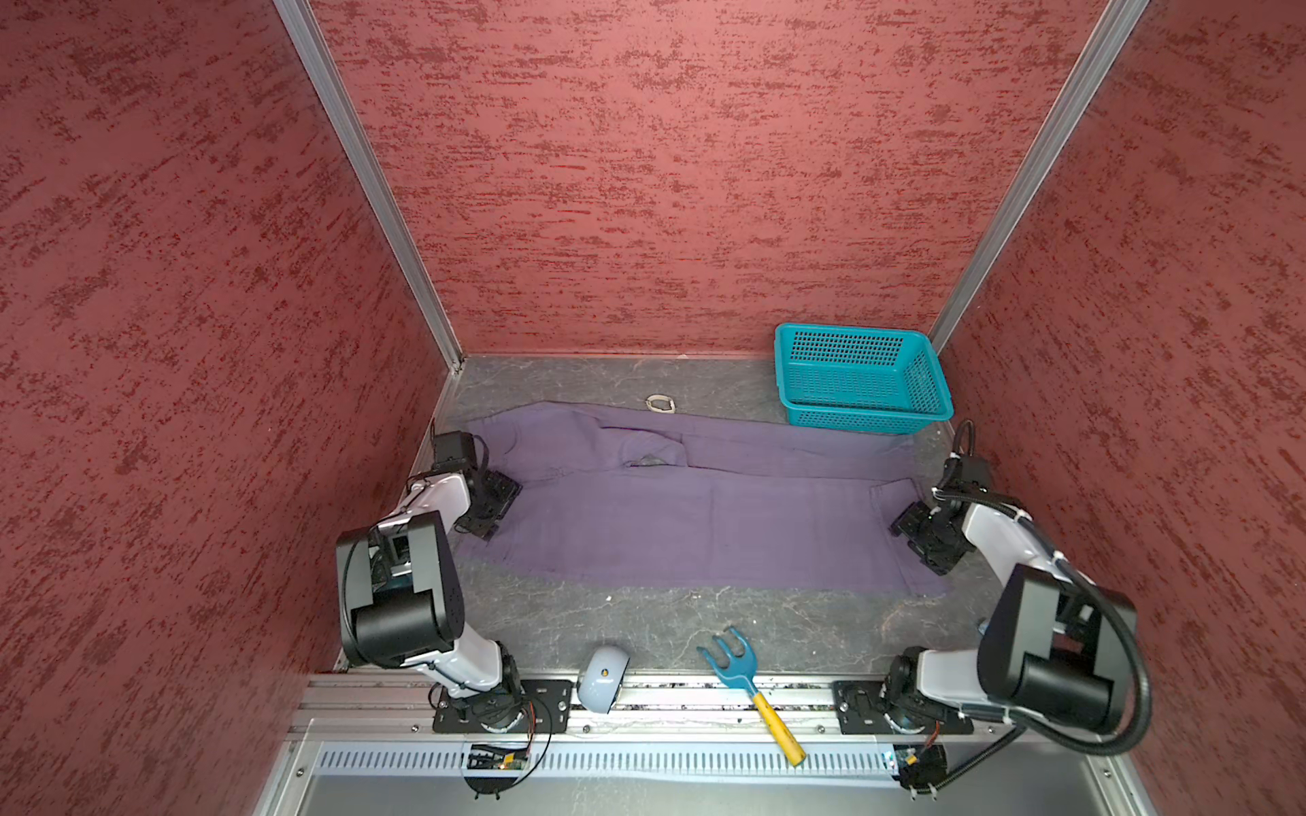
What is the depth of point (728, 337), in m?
1.234
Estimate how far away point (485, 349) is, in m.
1.265
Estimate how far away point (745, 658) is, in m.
0.785
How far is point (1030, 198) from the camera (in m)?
0.922
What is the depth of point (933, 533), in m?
0.758
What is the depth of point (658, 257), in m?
1.045
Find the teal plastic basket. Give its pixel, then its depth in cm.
(874, 379), 120.2 cm
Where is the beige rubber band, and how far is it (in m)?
(660, 406), 1.147 m
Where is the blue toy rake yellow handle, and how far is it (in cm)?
(742, 670), 77.2 cm
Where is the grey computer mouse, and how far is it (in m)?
(603, 673), 0.698 m
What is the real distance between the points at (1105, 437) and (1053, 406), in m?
0.113
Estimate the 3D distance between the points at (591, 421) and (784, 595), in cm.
52.2
